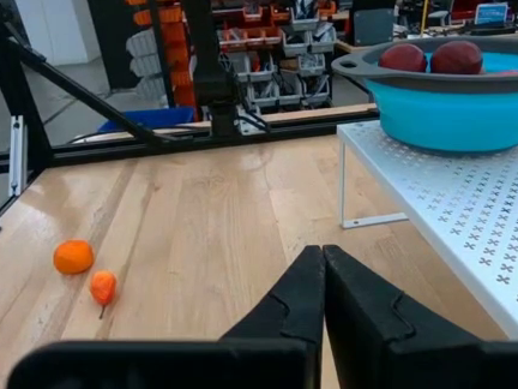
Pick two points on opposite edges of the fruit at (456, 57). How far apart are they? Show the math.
Actual size ≈ 4.5 cm
Opposite edges: (431, 57), (481, 57)
Apparent size = 481 - 431 = 50 px
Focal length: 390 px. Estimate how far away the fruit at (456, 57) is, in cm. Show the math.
Distance = focal length * actual size / apparent size = 390 * 4.5 / 50 = 35.1 cm
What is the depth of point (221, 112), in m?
0.78
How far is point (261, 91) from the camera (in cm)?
245.7
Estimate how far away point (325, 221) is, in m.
0.53
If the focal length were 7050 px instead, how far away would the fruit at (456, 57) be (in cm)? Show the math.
Distance = focal length * actual size / apparent size = 7050 * 4.5 / 50 = 634.5 cm
